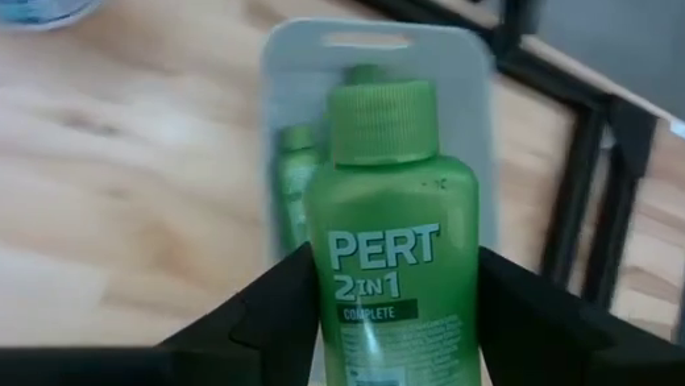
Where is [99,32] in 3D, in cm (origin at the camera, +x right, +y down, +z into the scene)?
(-15.0, -9.9, 26.6)

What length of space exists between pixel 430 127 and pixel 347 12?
0.26 meters

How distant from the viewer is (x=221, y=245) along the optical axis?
28.9cm

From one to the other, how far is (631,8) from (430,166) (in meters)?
1.86

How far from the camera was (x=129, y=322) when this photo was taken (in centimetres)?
27.1

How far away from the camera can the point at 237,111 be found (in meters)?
0.29

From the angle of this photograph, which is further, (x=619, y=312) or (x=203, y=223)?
(x=619, y=312)

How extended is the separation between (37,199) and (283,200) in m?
0.14

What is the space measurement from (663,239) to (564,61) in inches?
8.39

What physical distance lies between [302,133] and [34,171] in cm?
16.0

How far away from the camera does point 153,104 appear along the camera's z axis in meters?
0.28

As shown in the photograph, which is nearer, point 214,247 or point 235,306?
point 235,306

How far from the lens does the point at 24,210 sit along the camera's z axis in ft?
0.83

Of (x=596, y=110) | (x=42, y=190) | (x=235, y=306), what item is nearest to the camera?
(x=235, y=306)

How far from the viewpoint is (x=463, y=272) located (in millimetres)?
85

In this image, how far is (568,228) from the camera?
14.26 inches

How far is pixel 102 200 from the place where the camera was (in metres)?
0.27

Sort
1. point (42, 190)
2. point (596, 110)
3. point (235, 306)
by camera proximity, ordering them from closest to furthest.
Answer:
point (235, 306) < point (42, 190) < point (596, 110)

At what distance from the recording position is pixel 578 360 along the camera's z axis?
0.06 metres

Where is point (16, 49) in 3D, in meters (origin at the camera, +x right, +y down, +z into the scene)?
(-0.191, -0.084, 0.252)

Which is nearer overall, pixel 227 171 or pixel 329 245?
pixel 329 245

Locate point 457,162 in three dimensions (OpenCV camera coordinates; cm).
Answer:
(2.4, -0.6, 8.7)

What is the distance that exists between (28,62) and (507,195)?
353 millimetres
